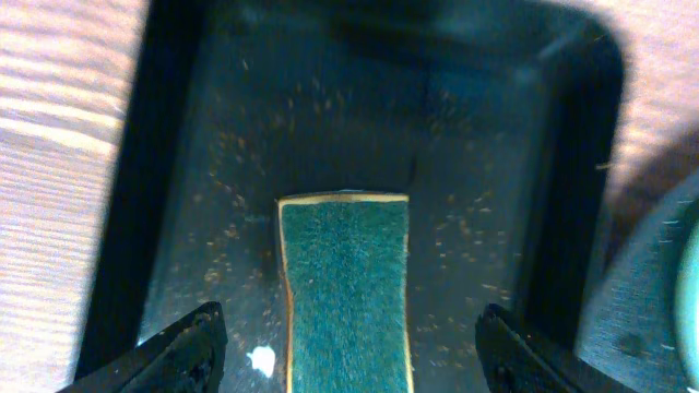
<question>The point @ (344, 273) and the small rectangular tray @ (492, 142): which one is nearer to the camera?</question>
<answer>the point @ (344, 273)</answer>
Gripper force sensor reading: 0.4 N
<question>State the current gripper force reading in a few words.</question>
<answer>0.4 N</answer>
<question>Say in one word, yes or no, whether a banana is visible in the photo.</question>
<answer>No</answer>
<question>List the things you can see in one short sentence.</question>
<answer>I can see a black tray, a green rectangular piece with pale edges, two dark gripper fingertips, a wood-grain surface and part of a rounded grey and teal object.</answer>
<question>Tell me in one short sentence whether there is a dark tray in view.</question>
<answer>Yes, there is a dark tray in view.</answer>
